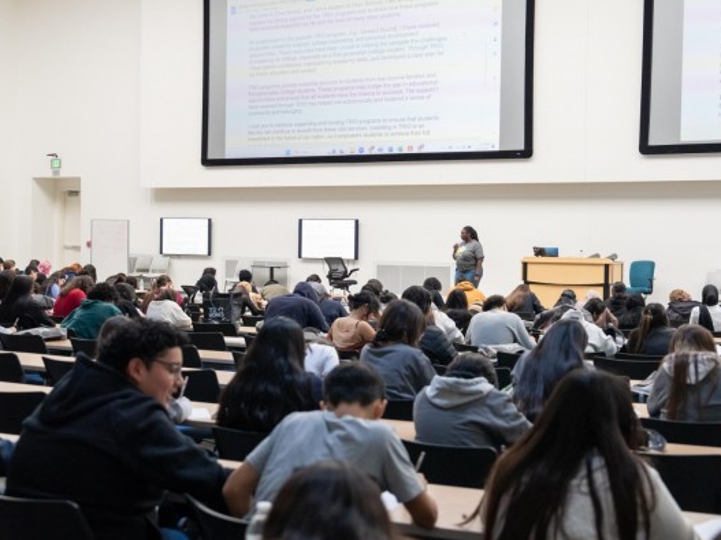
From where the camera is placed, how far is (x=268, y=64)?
49.8ft

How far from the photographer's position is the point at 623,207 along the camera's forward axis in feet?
43.1

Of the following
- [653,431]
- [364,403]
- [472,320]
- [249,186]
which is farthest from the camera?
[249,186]

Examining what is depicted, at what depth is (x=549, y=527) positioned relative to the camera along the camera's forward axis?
210 centimetres

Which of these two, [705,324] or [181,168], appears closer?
[705,324]

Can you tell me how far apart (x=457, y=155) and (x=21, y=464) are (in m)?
11.5

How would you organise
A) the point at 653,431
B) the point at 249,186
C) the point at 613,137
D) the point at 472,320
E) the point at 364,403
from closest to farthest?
the point at 364,403 → the point at 653,431 → the point at 472,320 → the point at 613,137 → the point at 249,186

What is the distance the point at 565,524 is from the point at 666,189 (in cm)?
1152

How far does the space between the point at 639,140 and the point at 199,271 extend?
315 inches

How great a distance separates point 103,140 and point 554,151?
28.8 ft

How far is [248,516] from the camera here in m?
2.50

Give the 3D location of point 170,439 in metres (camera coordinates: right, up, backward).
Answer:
(-0.52, -0.47, -2.54)

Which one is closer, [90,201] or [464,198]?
[464,198]

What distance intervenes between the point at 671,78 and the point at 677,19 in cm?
77

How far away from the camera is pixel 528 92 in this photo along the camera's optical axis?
42.8 ft

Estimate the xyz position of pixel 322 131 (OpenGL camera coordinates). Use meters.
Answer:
(-0.62, 2.23, -14.81)

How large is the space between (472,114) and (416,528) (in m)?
11.4

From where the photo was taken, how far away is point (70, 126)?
58.0ft

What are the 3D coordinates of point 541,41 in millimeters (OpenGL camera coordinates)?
(2577, 3261, -13099)

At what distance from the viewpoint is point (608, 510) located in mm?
2119

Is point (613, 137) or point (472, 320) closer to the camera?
point (472, 320)

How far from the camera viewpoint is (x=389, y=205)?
14.8 metres

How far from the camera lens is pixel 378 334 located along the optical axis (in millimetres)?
5172
